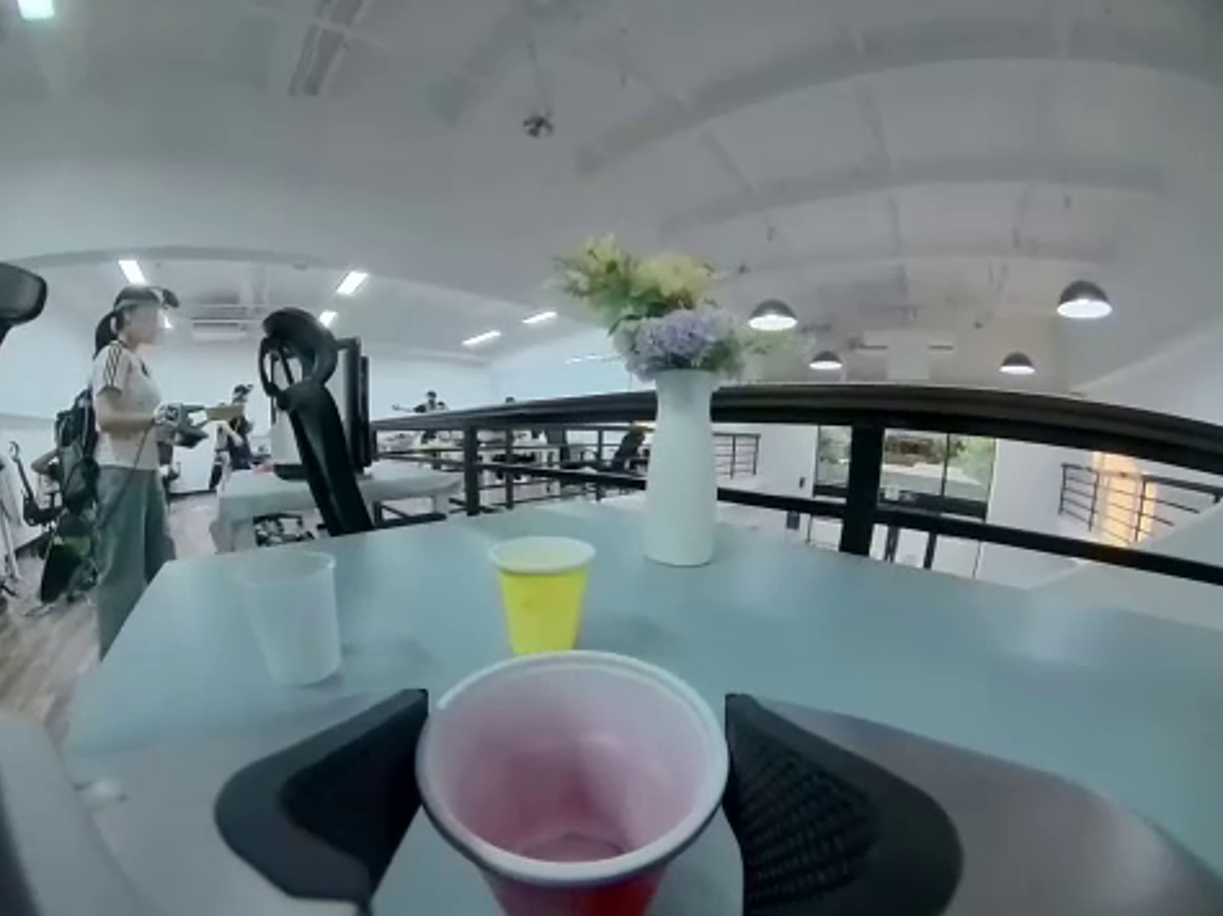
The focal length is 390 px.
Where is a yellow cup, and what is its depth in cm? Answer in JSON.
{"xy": [543, 594], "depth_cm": 25.8}
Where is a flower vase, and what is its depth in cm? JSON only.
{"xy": [679, 481], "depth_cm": 47.3}
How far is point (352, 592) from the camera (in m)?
0.392
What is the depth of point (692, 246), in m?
4.240
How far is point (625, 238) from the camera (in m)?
3.825
